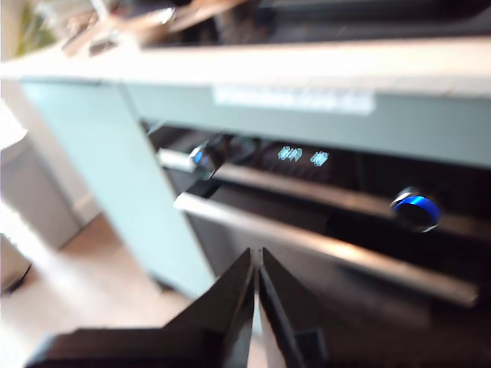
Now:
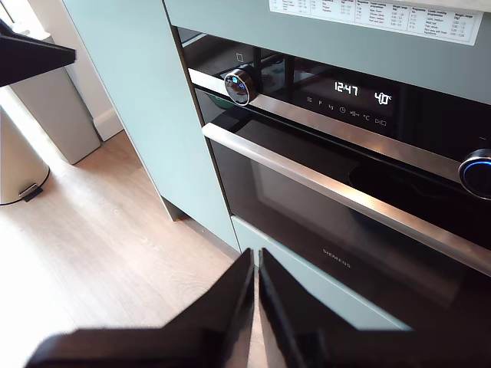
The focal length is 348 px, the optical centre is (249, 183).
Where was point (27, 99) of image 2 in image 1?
[7, 193]
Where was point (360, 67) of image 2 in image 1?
[296, 137]
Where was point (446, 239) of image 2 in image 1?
[402, 269]
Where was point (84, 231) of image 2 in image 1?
[71, 317]
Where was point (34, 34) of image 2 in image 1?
[12, 132]
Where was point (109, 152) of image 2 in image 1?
[91, 234]
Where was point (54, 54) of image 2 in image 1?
moved
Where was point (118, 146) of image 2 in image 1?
[100, 226]
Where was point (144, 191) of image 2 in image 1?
[129, 267]
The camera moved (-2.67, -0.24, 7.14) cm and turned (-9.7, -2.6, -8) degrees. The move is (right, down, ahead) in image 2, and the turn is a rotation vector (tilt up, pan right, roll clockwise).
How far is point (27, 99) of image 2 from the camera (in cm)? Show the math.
Match in image 1: (7, 193)
Lens distortion: small
Without the rotation = (7, 193) rotated by (9.7, 2.6, 8) degrees = (31, 102)
Parallax in x = 31 - 27 = 4 px, too small to triangulate
Depth by eye ≈ 155.4 cm
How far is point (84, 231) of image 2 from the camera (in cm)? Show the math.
Match in image 1: (71, 317)
Lens distortion: small
Without the rotation = (71, 317) rotated by (9.7, 2.6, 8) degrees = (86, 228)
Parallax in y = 228 - 231 = -3 px, too small to triangulate
Depth by eye ≈ 162.1 cm
